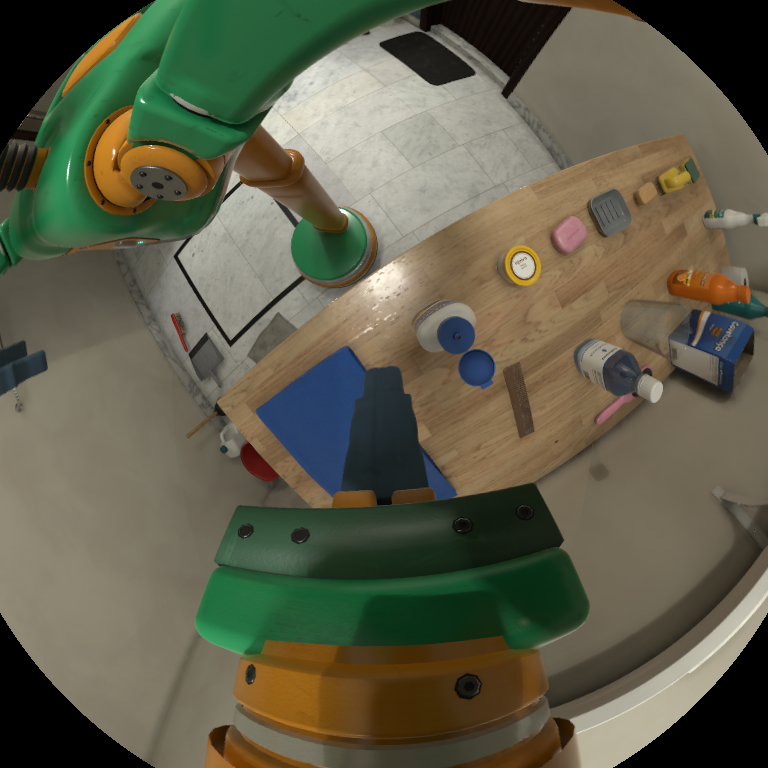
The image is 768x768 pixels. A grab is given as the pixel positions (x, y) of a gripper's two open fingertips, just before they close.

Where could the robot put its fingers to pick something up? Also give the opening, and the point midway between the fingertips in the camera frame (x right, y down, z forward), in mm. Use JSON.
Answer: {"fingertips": [[510, 242], [520, 290]], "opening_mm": 89, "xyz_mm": [232, -207, 405]}

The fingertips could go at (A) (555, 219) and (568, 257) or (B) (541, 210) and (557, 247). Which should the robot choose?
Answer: A

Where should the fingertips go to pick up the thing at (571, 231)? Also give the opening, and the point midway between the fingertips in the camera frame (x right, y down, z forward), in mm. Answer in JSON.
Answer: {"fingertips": [[554, 217], [577, 250]], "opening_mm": 81, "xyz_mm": [355, -291, 383]}

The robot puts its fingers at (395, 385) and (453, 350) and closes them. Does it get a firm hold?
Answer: No

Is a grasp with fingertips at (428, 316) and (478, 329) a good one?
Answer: Yes

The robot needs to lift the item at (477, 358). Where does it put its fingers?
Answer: [[442, 359], [483, 333]]

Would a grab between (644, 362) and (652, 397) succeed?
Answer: Yes

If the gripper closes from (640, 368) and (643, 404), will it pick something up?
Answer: Yes

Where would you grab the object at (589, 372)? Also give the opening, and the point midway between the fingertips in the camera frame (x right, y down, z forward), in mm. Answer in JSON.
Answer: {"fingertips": [[636, 400], [649, 368]], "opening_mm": 59, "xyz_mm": [425, 1, 296]}

